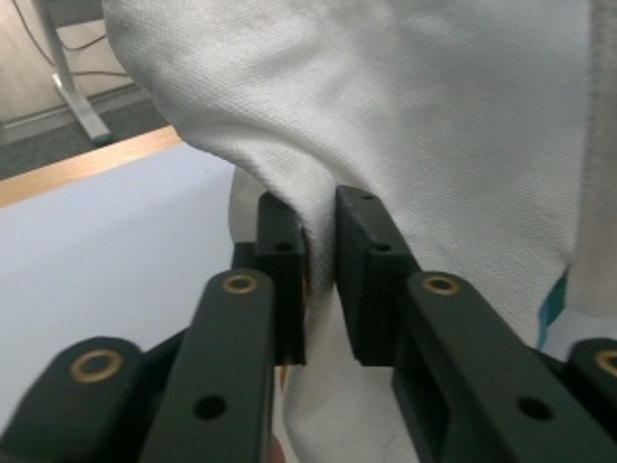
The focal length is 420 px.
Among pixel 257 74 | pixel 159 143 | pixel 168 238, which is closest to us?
pixel 257 74

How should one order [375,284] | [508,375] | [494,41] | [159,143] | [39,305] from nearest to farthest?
[508,375]
[375,284]
[494,41]
[39,305]
[159,143]

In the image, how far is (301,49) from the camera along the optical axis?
113mm

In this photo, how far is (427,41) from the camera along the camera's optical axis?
134mm

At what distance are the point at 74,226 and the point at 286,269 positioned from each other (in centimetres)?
32.3

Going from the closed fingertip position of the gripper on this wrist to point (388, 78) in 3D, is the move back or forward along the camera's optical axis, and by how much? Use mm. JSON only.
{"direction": "forward", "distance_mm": 21}

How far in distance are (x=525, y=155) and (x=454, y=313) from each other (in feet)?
0.277

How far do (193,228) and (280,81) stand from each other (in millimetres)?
268

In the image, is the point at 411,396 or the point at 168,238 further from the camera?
the point at 168,238

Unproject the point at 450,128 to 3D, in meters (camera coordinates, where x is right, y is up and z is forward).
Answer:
(0.045, 0.033, 0.137)

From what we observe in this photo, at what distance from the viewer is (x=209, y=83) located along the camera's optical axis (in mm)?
98

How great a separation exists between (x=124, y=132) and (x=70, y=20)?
43.1 centimetres

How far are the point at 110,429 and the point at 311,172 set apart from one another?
76 millimetres

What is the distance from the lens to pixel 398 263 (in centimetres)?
8.2

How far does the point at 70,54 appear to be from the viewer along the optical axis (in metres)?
1.855

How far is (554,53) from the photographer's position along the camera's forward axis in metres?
0.121

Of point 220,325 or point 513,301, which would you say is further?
point 513,301

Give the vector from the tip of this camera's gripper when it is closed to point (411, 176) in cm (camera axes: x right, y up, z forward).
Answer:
(2.9, 2.0, 2.7)

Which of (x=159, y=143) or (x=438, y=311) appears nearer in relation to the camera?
(x=438, y=311)

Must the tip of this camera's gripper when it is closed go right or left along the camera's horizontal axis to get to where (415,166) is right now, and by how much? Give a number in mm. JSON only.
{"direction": "right", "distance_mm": 31}

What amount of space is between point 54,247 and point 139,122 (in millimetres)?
1384

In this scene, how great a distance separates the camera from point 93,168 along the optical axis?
1.348 feet

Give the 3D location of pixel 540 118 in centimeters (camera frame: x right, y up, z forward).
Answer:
(6.8, 3.3, 12.6)

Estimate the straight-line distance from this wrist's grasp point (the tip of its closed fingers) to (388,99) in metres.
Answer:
0.053

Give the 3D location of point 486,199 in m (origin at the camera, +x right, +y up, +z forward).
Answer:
(0.056, 0.010, 0.136)

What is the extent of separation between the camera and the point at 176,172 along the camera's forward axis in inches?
15.90

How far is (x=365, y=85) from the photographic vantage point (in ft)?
0.425
